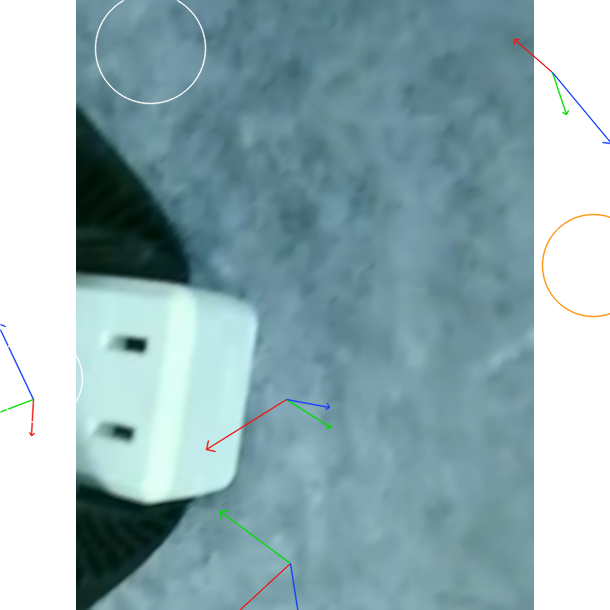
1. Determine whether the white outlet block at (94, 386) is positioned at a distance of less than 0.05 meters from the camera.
No
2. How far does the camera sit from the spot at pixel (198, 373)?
0.100 meters
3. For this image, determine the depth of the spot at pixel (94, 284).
0.104 meters
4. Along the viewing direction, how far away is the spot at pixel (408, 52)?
0.100 meters
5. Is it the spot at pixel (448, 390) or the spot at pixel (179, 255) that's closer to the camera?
The spot at pixel (448, 390)
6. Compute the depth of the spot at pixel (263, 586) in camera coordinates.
0.108 meters
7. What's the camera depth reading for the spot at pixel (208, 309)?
0.102 meters
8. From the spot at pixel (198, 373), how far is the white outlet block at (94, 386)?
0.015 meters
